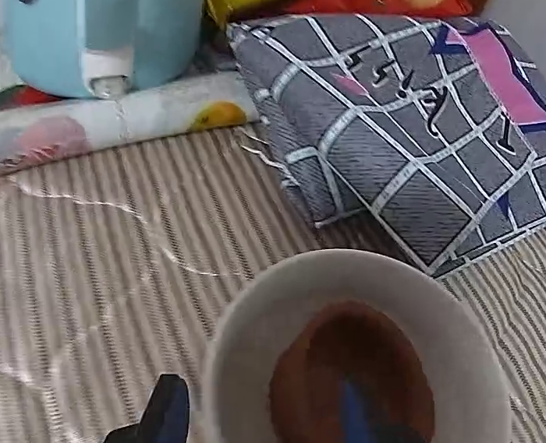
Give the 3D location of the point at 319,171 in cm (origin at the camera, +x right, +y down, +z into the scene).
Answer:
(2.6, -2.9, 27.2)

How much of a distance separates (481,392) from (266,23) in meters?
0.24

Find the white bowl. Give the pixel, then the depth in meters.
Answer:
[249,391], 0.163 meters

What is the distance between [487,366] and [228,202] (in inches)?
6.59

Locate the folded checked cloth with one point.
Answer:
(416, 131)

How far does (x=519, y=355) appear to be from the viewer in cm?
25.2

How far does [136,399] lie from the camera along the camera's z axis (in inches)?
7.70

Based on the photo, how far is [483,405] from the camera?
0.17 meters

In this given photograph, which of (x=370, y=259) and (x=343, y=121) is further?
(x=343, y=121)

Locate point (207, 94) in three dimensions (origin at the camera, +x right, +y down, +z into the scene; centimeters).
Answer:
(-4.0, -8.0, 29.1)

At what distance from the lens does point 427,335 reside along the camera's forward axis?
0.20m

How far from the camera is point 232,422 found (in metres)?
0.15

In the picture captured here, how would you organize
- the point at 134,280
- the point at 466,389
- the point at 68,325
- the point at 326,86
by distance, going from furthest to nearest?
the point at 326,86, the point at 134,280, the point at 68,325, the point at 466,389

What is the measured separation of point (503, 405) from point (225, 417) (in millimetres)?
111

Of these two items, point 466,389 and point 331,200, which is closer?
point 466,389

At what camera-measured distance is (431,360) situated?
7.64 inches

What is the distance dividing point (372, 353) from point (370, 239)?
10.6 centimetres

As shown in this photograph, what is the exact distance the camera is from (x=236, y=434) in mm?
146

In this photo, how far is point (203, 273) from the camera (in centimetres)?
24.5
